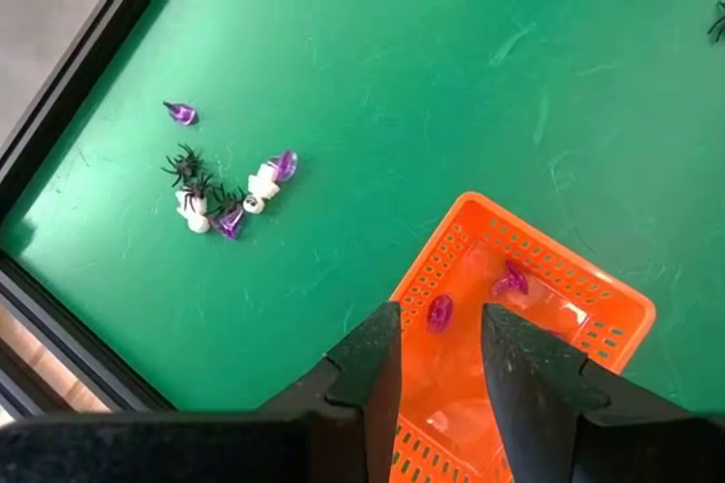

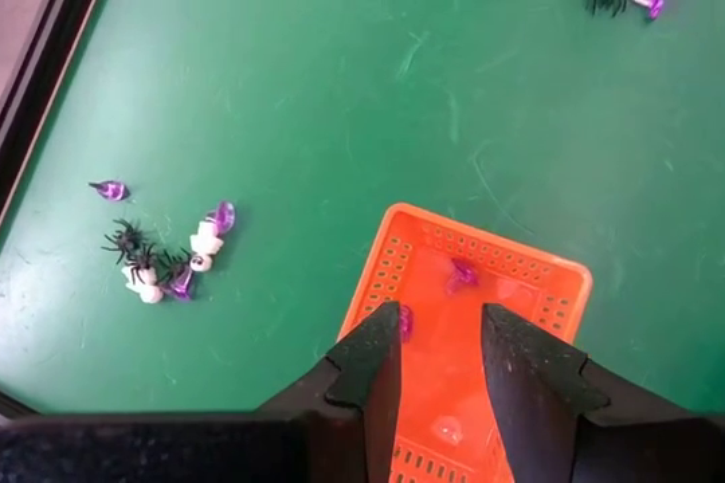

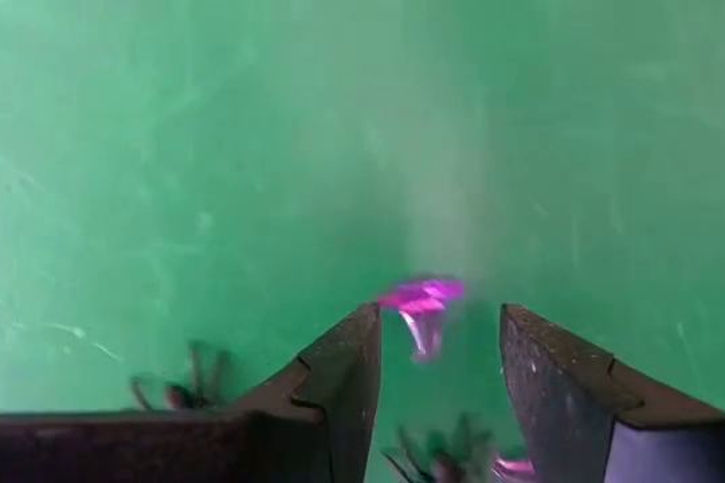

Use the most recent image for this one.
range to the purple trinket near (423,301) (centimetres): 12.0
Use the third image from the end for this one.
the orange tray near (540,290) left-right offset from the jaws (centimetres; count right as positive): +7.5
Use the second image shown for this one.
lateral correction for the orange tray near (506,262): right
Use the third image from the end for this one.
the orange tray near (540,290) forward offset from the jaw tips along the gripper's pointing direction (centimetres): 14.8
